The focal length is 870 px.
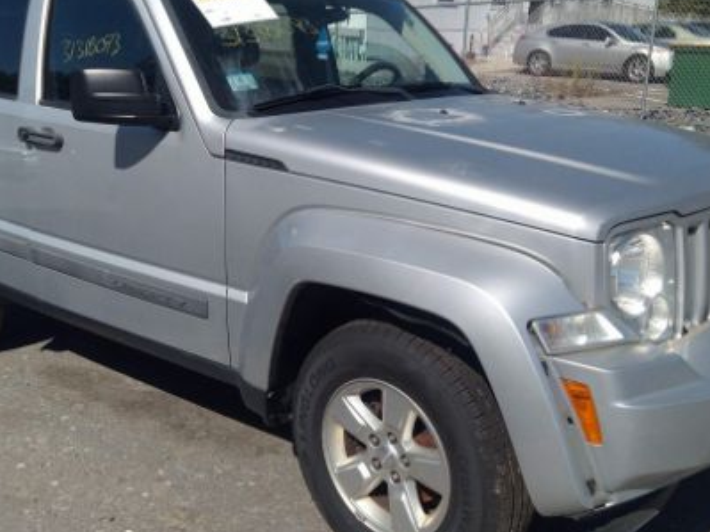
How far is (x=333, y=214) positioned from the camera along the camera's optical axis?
8.87 ft

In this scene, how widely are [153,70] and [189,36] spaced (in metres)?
0.19

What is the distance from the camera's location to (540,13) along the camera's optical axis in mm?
24497

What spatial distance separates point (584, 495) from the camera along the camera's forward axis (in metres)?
2.31

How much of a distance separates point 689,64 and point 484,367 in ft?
41.1

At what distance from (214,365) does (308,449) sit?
0.52 m

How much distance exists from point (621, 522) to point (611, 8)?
870 inches

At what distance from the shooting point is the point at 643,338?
2416 millimetres

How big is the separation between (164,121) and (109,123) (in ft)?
0.71

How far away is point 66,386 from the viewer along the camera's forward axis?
170 inches

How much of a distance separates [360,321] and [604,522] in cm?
95

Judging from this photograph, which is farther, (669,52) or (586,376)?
(669,52)

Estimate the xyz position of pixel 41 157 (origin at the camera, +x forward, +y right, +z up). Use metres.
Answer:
(3.71, -1.34, 0.46)

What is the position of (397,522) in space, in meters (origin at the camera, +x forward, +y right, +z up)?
(2.76, 0.13, -0.81)

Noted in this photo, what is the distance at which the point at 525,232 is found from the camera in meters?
2.36

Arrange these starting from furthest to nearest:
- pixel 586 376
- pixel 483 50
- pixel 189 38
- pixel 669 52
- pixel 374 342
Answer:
1. pixel 483 50
2. pixel 669 52
3. pixel 189 38
4. pixel 374 342
5. pixel 586 376

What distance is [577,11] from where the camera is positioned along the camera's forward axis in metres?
22.6

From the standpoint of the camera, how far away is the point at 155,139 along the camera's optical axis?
127 inches

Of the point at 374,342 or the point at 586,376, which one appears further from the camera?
the point at 374,342

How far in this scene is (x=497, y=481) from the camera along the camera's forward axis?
245cm

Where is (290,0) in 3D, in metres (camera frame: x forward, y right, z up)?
(3.68, -0.27, 1.13)

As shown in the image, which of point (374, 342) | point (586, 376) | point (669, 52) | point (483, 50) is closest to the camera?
point (586, 376)

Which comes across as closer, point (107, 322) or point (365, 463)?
point (365, 463)
